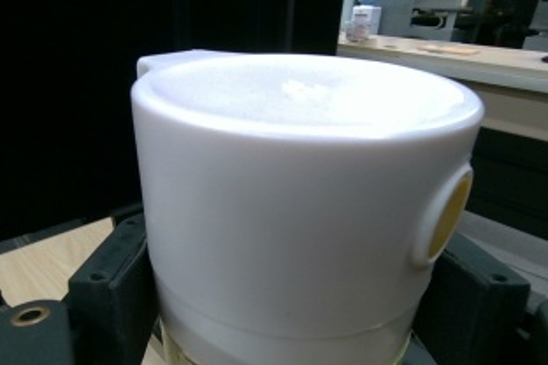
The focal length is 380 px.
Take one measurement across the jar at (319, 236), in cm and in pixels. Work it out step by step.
True size ≈ 4.5 cm
Edges: (148, 236), (450, 236)
Size in pixels = 450 - 148 = 302 px
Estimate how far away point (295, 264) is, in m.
0.048
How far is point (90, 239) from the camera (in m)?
0.532
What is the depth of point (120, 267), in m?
0.071
